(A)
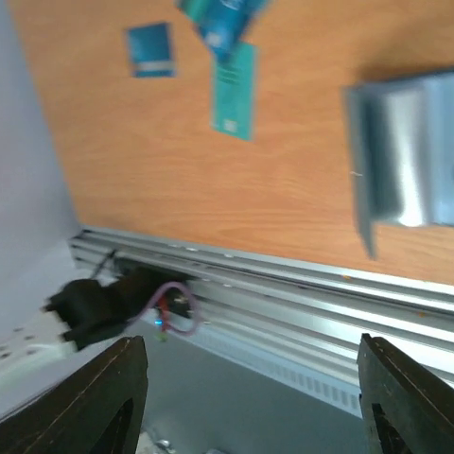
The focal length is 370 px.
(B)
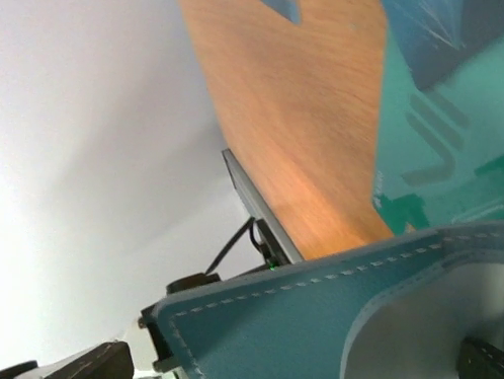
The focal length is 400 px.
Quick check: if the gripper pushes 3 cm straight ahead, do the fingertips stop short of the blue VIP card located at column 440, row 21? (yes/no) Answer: No.
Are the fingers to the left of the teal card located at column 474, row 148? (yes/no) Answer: Yes.
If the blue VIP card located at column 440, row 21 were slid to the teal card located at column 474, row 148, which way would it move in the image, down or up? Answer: Down.
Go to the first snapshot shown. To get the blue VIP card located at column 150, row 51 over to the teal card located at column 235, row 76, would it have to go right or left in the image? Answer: Right.
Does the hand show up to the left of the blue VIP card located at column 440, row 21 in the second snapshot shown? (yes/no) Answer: Yes.
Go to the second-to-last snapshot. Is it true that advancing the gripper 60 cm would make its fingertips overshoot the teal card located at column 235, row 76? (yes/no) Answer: Yes.
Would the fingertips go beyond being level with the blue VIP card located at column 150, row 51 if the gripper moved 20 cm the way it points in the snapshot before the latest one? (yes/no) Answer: No.
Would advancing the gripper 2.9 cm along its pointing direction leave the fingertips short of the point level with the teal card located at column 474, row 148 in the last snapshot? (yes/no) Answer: No.
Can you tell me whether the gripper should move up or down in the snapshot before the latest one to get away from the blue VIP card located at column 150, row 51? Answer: Down.
